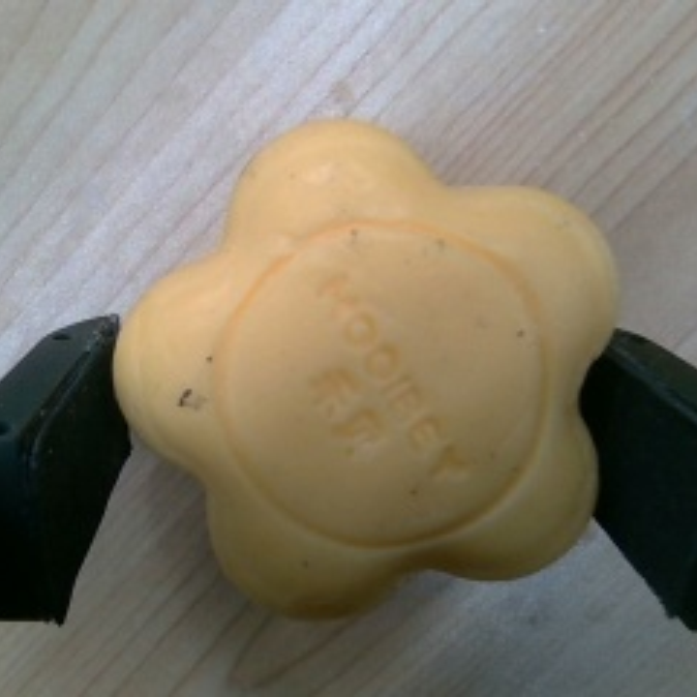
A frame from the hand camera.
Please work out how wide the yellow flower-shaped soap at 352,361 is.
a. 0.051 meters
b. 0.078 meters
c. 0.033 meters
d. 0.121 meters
a. 0.051 meters
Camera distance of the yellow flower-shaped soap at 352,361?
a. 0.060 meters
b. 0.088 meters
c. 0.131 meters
a. 0.060 meters
